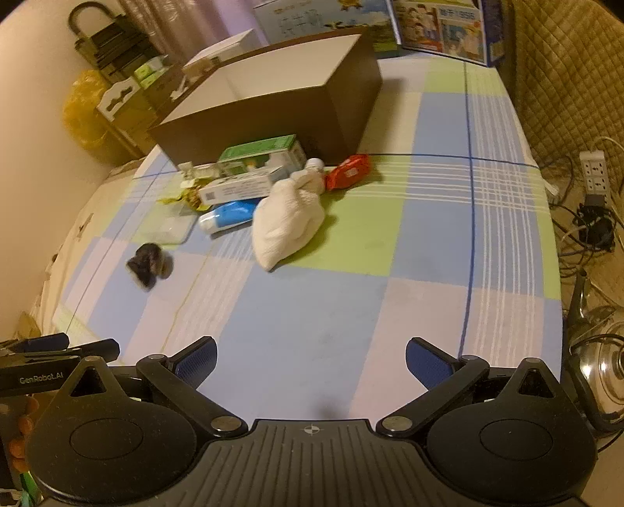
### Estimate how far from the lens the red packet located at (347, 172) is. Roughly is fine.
About 12 in.

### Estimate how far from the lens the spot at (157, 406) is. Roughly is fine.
About 2 in.

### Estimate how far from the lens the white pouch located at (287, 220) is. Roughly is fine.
About 11 in.

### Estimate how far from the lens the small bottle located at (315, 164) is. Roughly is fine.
About 13 in.

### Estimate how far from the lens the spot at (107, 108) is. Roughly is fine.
About 44 in.

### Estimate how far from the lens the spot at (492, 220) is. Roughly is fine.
About 10 in.

